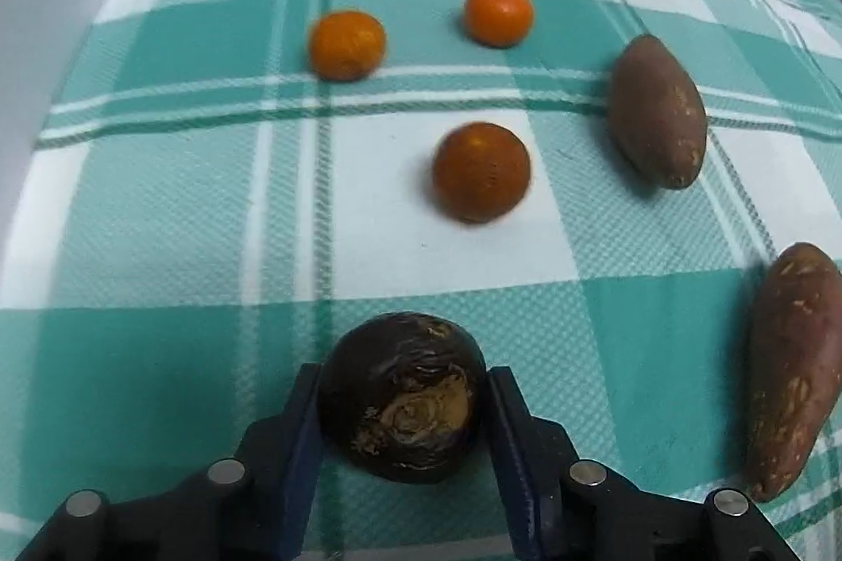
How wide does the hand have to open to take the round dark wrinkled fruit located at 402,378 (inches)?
About 1.4 inches.
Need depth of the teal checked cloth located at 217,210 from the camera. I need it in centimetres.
About 15.6 centimetres.
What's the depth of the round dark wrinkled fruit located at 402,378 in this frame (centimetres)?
About 10.3 centimetres.
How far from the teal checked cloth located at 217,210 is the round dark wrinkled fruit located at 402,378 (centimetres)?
About 9.2 centimetres.
